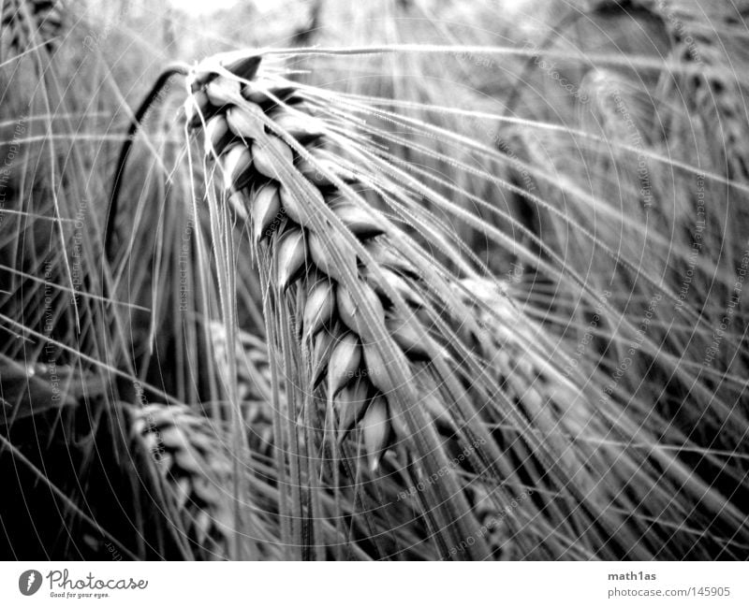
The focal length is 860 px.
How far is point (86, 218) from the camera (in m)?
0.14
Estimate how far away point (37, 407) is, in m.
0.14
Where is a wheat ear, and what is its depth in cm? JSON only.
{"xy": [331, 281], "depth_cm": 11.5}
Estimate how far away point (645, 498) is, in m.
0.14
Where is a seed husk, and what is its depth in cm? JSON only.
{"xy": [376, 431], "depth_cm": 11.2}
